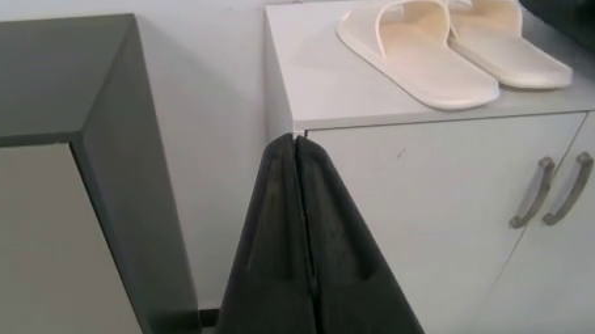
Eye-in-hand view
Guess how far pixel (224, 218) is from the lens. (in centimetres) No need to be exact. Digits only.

64

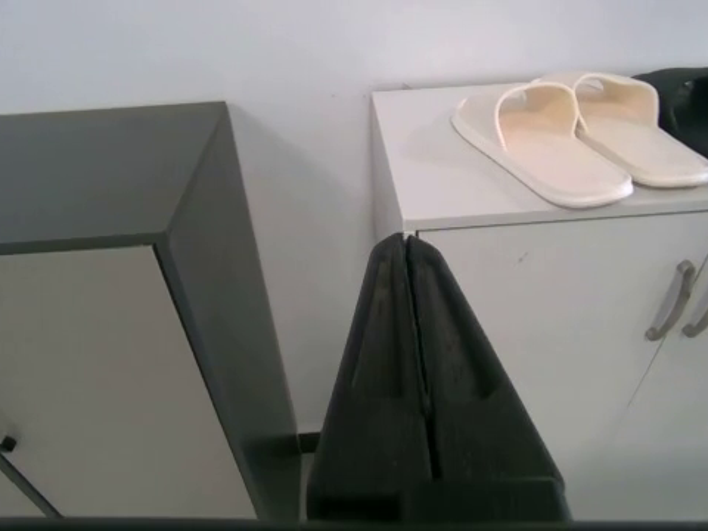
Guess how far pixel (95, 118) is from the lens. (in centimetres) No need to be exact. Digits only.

42

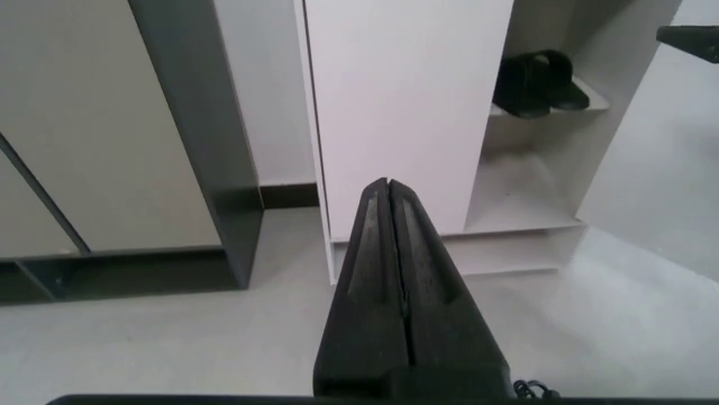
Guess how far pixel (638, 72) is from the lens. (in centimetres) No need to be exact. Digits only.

41

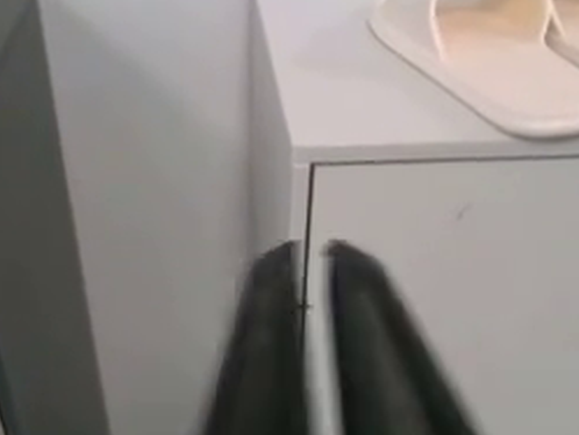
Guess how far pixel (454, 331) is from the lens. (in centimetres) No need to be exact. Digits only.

38

